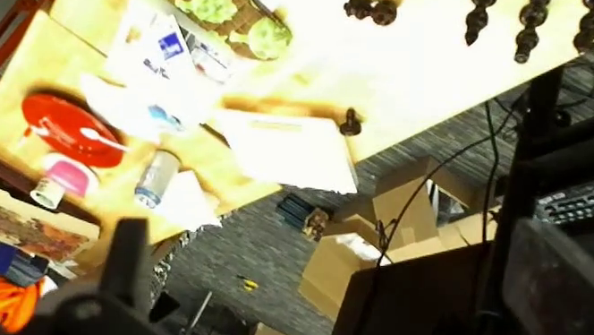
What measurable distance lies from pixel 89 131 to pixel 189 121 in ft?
0.901

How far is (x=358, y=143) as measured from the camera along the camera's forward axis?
1133mm

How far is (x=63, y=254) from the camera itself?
2.112m

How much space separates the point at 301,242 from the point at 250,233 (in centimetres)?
31.1

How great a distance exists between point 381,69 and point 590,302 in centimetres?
85.0

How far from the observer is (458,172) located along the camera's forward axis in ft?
8.797

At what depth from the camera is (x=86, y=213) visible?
1849 millimetres

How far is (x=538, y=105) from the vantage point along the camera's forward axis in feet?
5.068

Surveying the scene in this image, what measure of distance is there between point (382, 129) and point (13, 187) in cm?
115.0

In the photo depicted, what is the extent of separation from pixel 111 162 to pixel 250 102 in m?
0.515

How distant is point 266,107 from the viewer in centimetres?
112.4

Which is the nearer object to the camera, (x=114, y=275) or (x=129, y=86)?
(x=114, y=275)

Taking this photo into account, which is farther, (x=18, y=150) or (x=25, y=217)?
(x=25, y=217)

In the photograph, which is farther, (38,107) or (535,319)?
(38,107)

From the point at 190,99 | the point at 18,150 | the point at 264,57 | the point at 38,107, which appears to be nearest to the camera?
the point at 264,57

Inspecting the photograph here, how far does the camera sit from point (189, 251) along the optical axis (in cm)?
419.6

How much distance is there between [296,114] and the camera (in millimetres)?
1114

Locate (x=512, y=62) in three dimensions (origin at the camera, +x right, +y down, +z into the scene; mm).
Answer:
(271, -134, 884)

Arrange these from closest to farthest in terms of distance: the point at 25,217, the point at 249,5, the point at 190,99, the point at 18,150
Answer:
the point at 249,5 → the point at 190,99 → the point at 18,150 → the point at 25,217

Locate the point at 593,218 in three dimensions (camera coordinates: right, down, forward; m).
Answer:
(0.533, 0.093, 1.277)

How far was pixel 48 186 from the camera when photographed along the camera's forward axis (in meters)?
1.687

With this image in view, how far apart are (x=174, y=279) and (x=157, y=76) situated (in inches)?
148.07

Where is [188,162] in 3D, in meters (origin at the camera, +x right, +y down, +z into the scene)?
(-0.235, -0.011, 1.397)
